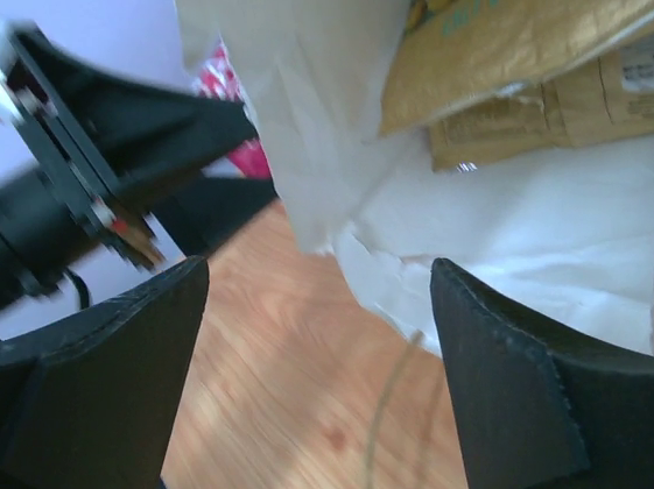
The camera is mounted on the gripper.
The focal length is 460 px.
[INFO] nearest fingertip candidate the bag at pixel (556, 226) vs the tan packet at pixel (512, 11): The tan packet.
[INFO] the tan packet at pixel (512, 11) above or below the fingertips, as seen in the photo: Above.
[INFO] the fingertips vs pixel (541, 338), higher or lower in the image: Higher.
